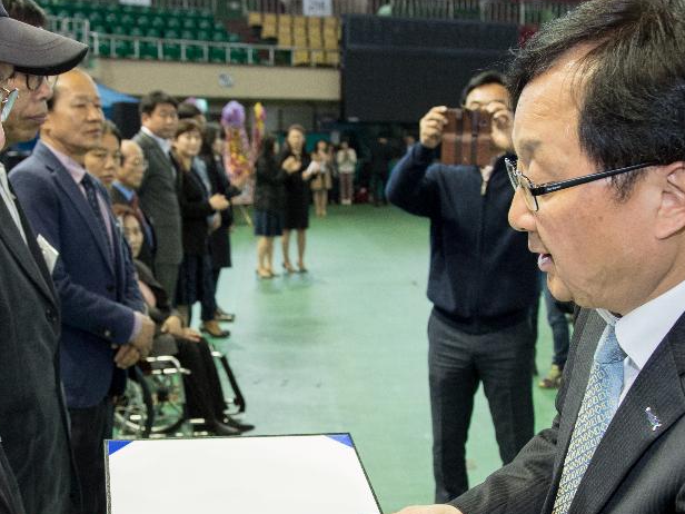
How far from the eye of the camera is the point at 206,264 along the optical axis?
7418 millimetres

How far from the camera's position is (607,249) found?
1236 mm

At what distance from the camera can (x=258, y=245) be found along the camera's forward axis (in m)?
10.4

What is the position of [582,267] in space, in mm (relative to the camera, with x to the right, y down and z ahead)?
(312, 16, 1271)

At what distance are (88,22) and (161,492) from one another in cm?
1560

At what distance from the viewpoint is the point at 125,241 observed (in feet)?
11.1

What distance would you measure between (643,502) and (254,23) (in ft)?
68.0

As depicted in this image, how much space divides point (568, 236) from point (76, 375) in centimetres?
218

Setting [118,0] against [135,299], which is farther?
[118,0]

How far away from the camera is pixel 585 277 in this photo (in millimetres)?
1272

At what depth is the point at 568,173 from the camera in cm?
122

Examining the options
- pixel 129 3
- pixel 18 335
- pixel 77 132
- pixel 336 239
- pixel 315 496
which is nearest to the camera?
pixel 315 496

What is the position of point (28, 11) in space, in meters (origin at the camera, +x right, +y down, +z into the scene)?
(-0.74, -0.58, 2.20)

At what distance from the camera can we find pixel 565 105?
122 centimetres

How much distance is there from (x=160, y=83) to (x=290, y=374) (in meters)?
12.5

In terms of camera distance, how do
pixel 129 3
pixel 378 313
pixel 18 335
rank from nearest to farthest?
pixel 18 335 < pixel 378 313 < pixel 129 3

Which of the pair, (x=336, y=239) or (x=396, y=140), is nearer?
(x=336, y=239)

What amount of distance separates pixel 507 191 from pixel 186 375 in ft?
6.52

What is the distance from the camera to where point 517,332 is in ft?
11.7

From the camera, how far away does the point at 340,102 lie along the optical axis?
20.7m

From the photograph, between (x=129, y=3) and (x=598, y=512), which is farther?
(x=129, y=3)

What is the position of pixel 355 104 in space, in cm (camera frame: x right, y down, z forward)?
(23, -323, 2038)

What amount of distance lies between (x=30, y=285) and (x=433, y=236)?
6.17 ft
